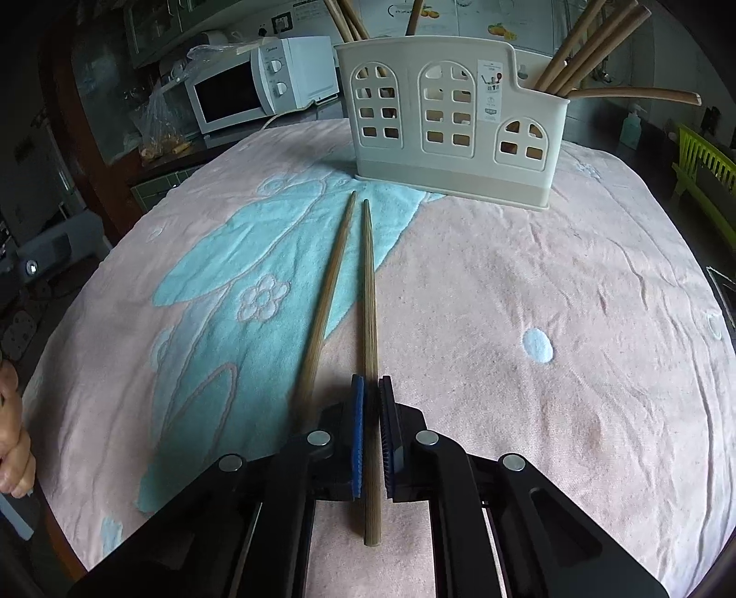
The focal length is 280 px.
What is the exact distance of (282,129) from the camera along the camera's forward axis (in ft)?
1.556

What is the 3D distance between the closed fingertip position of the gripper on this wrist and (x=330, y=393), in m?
0.019

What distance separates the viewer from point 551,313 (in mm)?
142

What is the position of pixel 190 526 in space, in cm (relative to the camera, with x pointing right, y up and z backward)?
(-4.1, -4.9, -4.2)

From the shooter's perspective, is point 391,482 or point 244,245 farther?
point 244,245

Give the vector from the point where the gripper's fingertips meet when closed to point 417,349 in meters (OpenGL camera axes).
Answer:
(0.025, 0.018, -0.013)

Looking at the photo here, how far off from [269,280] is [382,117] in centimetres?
16.6

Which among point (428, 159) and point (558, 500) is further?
point (428, 159)

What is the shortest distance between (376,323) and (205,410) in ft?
0.356

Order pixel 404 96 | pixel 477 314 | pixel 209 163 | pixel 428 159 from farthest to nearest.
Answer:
pixel 209 163 > pixel 428 159 > pixel 404 96 > pixel 477 314

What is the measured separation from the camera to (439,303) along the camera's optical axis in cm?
15.8

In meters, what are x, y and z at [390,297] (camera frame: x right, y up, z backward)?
(0.014, 0.009, -0.165)

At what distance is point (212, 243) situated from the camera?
22.9cm

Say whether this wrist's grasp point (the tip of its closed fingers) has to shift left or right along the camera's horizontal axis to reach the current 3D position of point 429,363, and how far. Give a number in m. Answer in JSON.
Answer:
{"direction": "right", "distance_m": 0.030}

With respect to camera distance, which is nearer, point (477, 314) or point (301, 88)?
point (477, 314)

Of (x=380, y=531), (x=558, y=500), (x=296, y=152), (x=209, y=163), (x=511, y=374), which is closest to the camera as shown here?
(x=558, y=500)

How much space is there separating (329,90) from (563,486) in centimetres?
106.0

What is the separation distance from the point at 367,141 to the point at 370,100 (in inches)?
1.67

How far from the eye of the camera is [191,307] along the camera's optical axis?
182 millimetres

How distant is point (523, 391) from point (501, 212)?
15.3 cm

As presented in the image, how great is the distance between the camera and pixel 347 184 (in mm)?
259

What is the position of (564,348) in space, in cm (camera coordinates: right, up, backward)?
(10.9, -2.0, -12.8)

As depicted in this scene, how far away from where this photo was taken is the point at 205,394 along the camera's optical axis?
5.49 inches

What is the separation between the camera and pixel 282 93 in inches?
22.93

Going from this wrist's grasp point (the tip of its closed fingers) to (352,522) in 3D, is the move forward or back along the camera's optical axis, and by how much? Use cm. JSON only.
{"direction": "back", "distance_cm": 3.5}

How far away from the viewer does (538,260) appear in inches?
6.62

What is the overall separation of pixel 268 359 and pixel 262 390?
0.019 m
